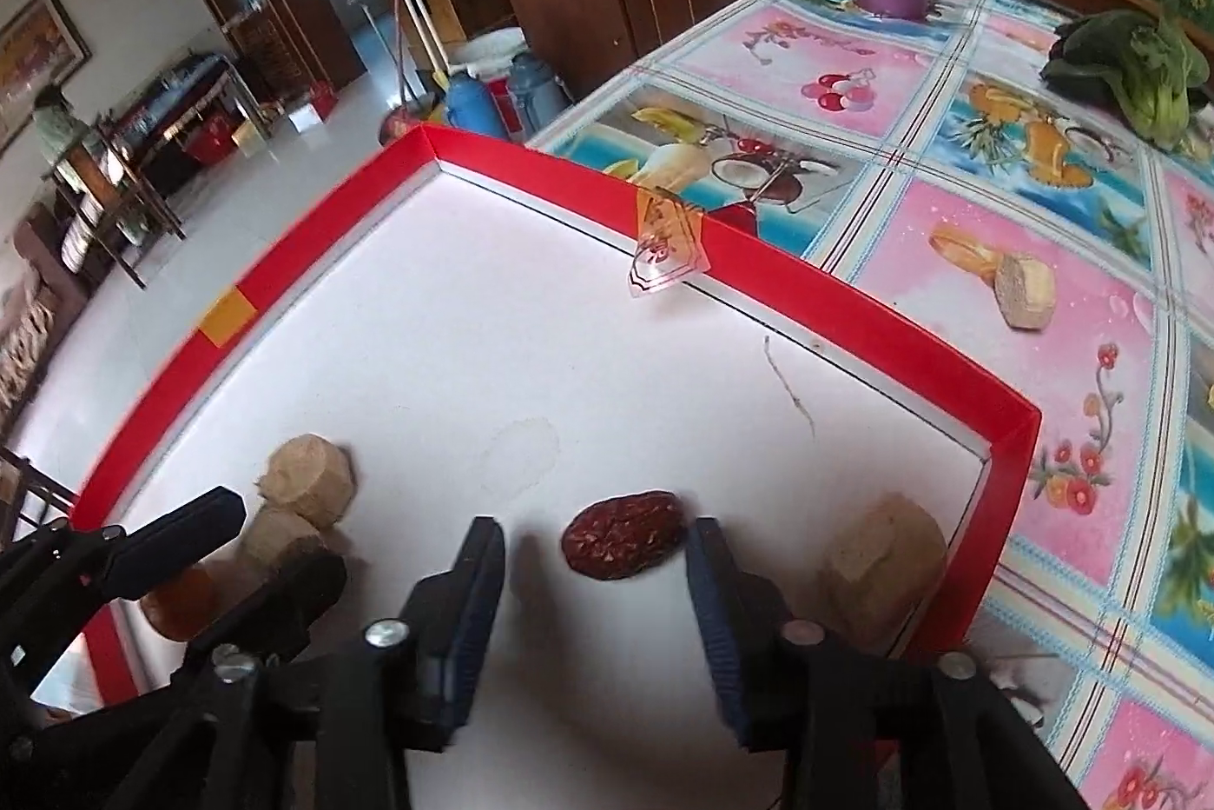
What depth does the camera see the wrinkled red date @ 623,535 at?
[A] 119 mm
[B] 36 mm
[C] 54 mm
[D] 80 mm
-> A
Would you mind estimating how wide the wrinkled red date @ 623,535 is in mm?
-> 19 mm
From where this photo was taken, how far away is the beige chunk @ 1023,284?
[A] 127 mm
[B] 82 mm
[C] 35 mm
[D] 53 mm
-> A
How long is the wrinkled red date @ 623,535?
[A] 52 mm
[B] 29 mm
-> B
